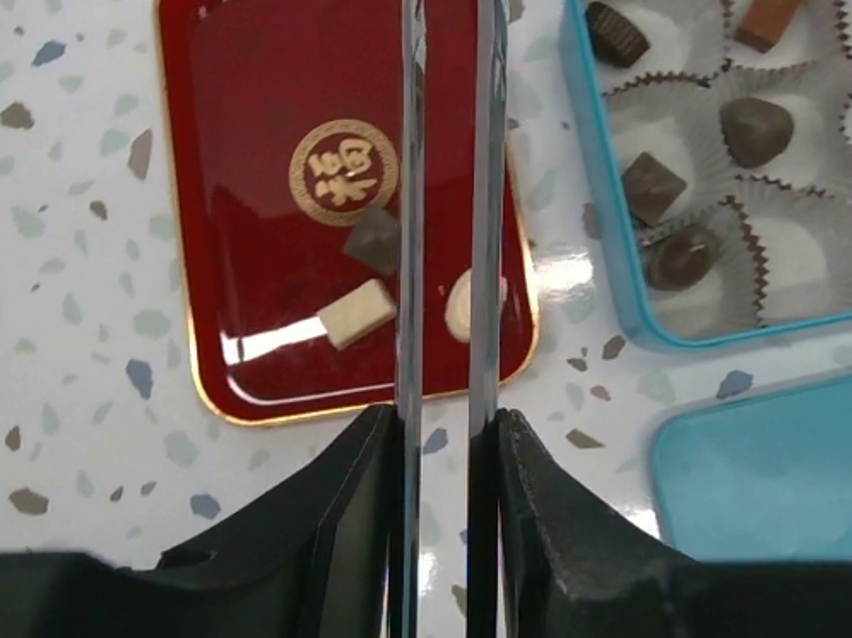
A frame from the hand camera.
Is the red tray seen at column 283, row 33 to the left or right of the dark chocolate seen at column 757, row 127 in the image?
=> left
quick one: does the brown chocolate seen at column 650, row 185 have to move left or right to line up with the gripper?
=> left
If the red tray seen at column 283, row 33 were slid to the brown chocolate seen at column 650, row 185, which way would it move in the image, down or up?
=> down
